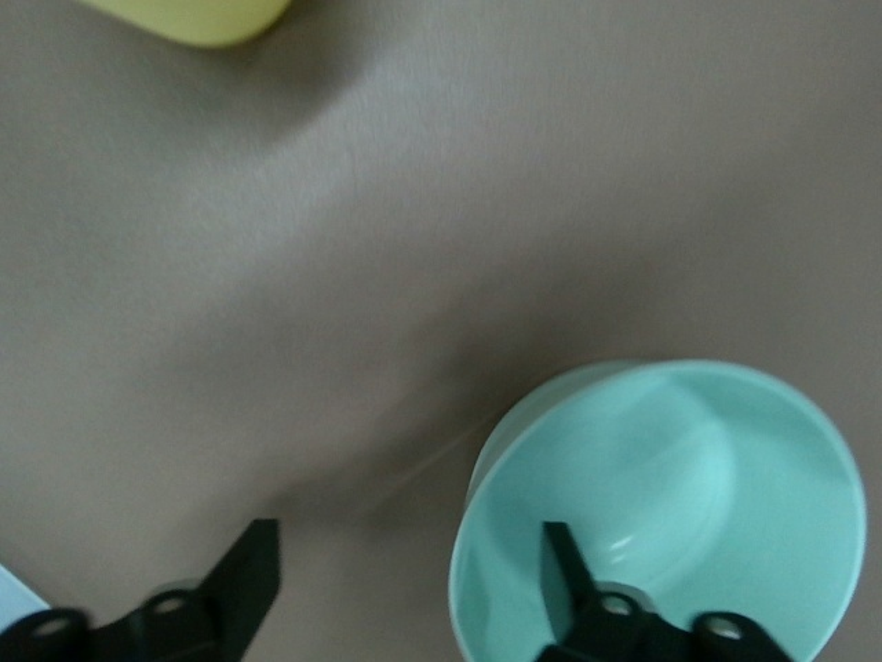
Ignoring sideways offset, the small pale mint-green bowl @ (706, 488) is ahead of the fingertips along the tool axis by 3 cm.
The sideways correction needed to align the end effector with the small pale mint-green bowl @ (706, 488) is 10 cm right.
